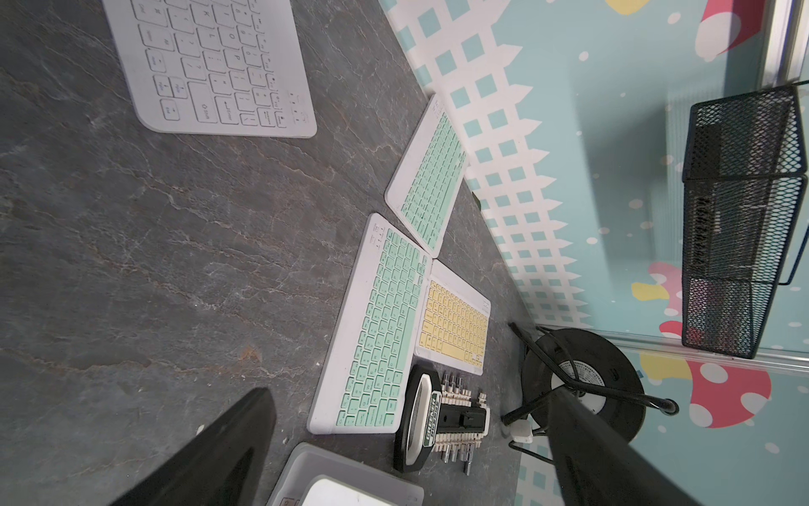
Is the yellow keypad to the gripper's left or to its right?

Going by the photo, right.

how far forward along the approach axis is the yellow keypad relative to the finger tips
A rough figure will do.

Estimated 13 inches.

